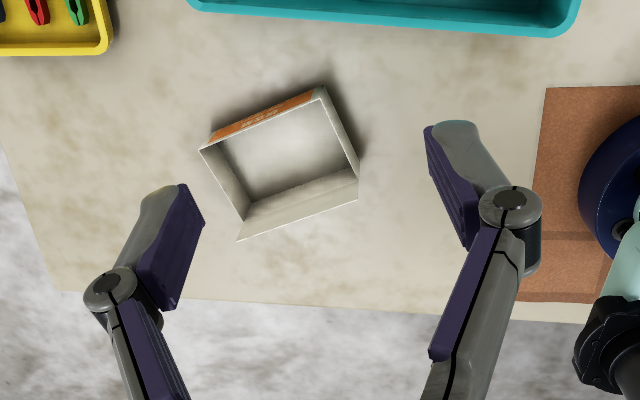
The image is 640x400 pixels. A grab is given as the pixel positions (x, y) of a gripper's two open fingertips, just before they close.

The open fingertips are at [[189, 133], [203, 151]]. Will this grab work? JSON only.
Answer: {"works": false, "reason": "slips"}

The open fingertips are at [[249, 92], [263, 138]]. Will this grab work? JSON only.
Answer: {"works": true}

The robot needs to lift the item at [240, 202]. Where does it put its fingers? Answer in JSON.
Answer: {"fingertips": [[292, 182], [308, 223]]}

